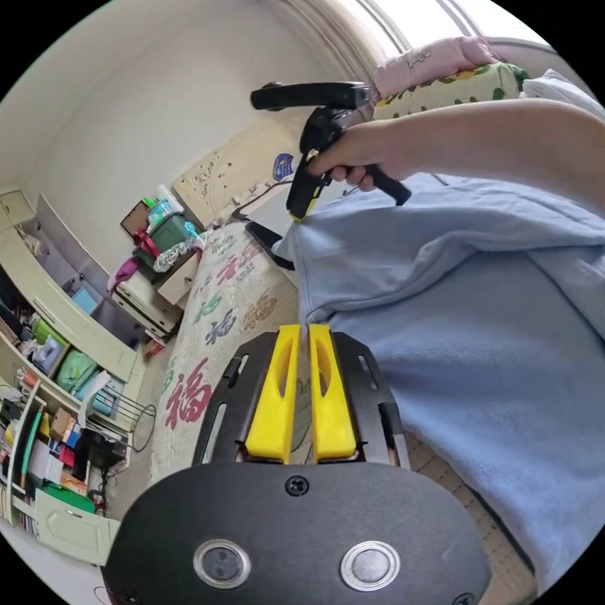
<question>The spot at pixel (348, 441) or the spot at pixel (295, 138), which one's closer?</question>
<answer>spot at pixel (348, 441)</answer>
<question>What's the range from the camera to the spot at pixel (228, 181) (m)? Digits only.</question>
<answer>1.8</answer>
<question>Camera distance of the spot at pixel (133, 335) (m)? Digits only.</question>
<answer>2.2</answer>
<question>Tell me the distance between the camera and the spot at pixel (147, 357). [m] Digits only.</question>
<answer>2.0</answer>
